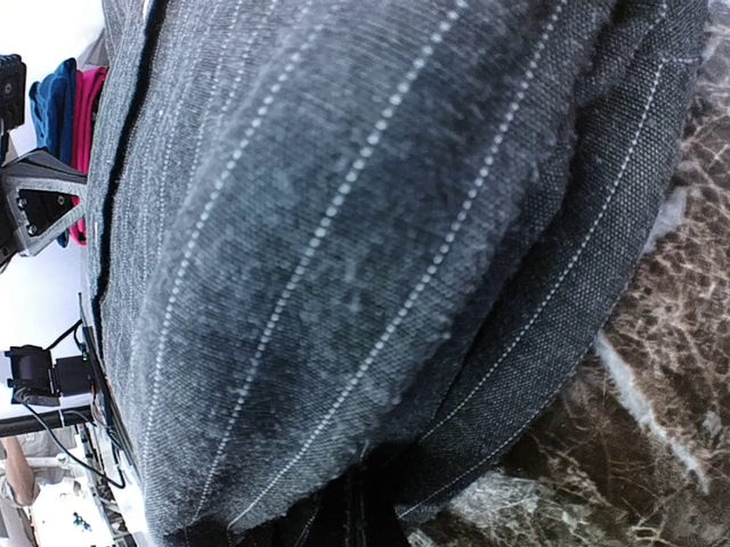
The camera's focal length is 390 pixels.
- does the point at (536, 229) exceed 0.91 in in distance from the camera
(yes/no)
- yes
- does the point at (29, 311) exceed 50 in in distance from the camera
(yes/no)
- no
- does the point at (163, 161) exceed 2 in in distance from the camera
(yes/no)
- yes
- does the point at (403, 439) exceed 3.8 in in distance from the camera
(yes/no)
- no
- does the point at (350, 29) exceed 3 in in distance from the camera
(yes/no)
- no
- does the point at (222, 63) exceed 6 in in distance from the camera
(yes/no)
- no
